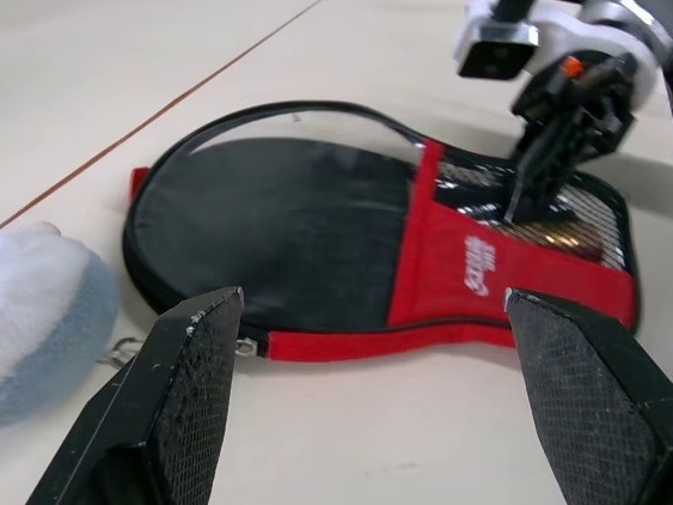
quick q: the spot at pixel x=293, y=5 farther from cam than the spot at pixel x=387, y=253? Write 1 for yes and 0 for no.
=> 1
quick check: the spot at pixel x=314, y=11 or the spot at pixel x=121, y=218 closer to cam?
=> the spot at pixel x=121, y=218
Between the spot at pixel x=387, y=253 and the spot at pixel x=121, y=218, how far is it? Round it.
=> approx. 15 cm
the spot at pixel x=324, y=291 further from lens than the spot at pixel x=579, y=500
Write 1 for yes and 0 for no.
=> 1
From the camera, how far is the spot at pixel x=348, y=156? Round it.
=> approx. 30 cm
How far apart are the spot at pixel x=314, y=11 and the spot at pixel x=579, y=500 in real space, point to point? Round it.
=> approx. 55 cm
